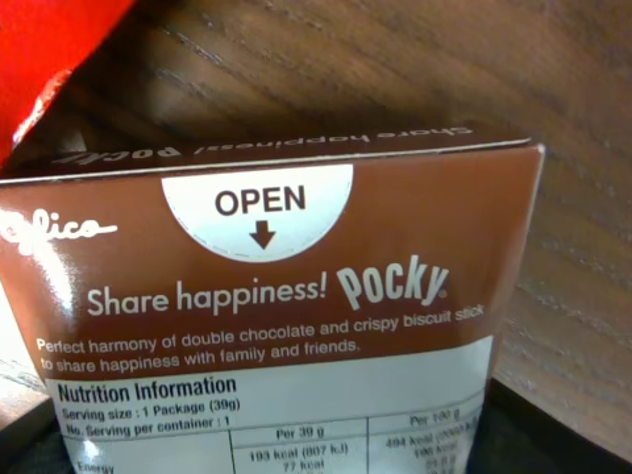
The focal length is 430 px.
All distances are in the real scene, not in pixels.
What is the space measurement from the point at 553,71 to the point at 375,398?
0.066m

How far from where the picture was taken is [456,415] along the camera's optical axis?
0.233 ft

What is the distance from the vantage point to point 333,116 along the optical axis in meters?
0.079

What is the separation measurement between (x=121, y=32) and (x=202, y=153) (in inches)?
1.11

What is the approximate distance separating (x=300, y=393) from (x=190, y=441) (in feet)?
0.062

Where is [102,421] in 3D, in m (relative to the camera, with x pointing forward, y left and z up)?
(0.062, 0.032, -0.028)

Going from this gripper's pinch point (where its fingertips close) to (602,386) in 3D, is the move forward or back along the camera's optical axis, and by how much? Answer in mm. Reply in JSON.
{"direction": "forward", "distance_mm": 19}

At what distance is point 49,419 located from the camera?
2.47 inches

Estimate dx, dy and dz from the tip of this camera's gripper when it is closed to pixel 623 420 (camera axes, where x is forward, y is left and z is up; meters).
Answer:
(0.024, -0.089, -0.013)

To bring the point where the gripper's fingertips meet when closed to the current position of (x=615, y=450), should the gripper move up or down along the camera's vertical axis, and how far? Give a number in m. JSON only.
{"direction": "down", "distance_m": 0.023}

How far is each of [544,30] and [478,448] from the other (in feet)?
0.243

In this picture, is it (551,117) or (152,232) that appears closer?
(152,232)

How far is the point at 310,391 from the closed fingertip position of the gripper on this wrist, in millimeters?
32

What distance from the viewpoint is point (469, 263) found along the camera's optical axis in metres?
0.064

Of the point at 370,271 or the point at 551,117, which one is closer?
the point at 370,271

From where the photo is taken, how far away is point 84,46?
0.188 ft

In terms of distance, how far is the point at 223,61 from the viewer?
73 mm

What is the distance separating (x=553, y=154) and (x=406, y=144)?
0.135 feet

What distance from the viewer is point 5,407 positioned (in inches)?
3.80

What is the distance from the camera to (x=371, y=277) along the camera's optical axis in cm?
6.1

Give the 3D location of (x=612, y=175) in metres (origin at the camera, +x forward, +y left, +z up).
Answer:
(0.090, -0.059, 0.012)

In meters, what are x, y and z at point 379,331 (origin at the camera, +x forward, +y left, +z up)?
(0.064, -0.009, -0.014)

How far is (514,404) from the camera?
0.074 m

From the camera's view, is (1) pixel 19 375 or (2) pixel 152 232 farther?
(1) pixel 19 375

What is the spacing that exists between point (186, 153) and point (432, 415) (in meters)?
0.056
